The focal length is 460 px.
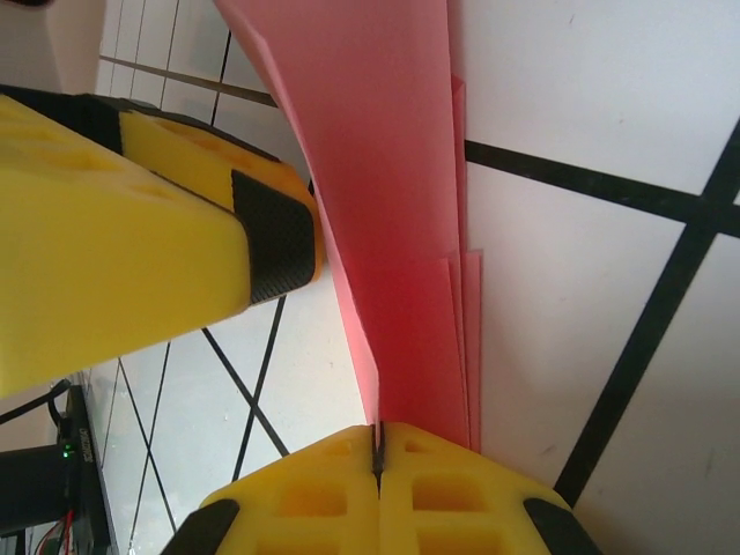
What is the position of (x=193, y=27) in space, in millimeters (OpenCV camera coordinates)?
(-94, -136, 241)

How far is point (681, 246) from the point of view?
2.46 inches

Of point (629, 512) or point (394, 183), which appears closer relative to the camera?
point (629, 512)

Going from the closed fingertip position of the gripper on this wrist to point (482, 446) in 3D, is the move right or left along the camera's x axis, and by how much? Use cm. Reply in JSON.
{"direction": "right", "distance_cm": 1.9}

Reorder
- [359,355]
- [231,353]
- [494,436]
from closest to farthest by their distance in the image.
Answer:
[494,436] < [359,355] < [231,353]

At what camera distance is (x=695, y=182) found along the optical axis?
0.202ft

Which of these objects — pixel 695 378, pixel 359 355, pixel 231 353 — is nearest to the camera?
pixel 695 378

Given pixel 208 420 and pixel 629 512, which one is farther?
pixel 208 420

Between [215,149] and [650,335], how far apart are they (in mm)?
98

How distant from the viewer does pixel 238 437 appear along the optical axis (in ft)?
0.55

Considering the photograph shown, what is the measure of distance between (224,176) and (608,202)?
0.07m

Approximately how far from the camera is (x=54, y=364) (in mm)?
63

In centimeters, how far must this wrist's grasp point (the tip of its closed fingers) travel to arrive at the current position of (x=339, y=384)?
3.2

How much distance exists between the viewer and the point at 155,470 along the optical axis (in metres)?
0.25

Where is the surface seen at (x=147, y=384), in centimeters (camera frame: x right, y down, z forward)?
(-13.2, 6.1, 27.0)

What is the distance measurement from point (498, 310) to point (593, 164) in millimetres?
29

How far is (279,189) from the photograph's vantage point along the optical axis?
0.10m

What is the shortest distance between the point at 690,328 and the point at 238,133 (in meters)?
0.17

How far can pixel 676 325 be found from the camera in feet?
0.20

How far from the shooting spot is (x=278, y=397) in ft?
0.48

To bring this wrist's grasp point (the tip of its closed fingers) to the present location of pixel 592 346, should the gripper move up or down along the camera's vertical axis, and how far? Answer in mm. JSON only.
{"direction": "up", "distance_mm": 24}

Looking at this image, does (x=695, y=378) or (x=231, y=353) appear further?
(x=231, y=353)

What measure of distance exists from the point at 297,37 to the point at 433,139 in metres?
0.04

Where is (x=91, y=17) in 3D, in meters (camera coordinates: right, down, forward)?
(-0.309, -0.294, 0.503)

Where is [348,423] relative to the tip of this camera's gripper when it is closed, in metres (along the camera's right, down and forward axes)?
(-0.007, 0.002, 0.025)

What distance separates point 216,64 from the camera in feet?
0.69

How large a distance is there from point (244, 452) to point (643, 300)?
0.468 feet
